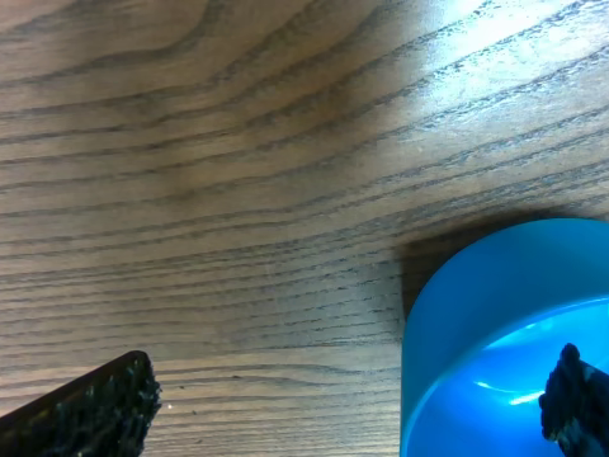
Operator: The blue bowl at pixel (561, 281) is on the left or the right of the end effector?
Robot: Right
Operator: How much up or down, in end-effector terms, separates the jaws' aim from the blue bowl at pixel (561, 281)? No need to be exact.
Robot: Up by 29 millimetres
